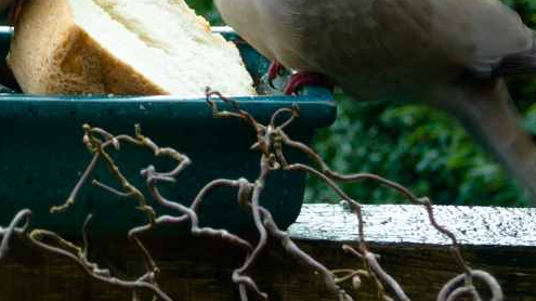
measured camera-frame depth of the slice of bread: 70.9 cm
